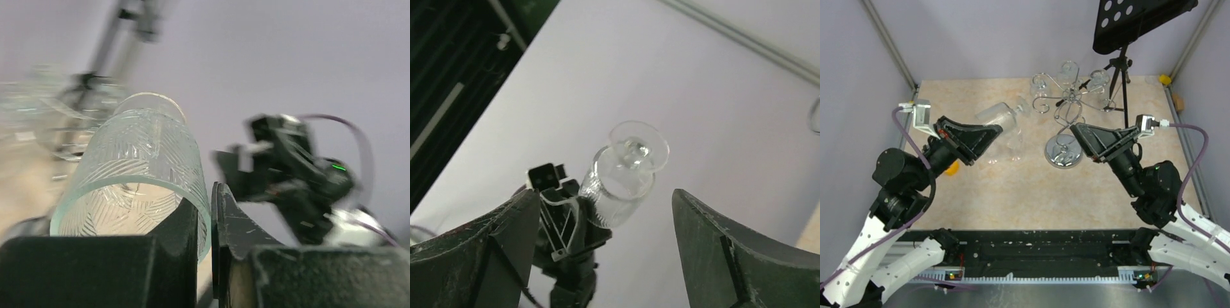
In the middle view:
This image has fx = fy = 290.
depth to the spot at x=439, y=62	204.7 centimeters
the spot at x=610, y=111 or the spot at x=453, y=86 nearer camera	the spot at x=610, y=111
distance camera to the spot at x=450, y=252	7.0 centimeters
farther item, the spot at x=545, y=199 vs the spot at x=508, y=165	the spot at x=508, y=165
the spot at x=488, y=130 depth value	86.2 centimeters
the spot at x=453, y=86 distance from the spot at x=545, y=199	227.3 centimeters
